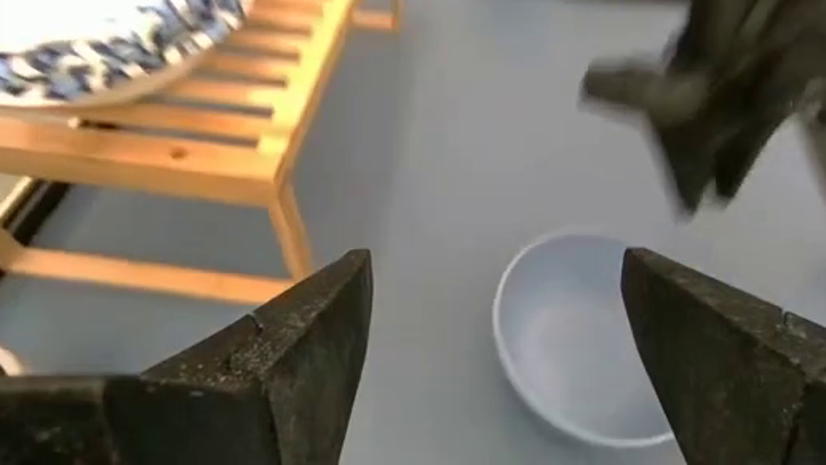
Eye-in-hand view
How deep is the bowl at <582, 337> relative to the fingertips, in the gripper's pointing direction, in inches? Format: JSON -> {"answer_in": 9.6}
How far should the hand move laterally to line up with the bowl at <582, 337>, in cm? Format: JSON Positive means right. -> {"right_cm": 9.1}
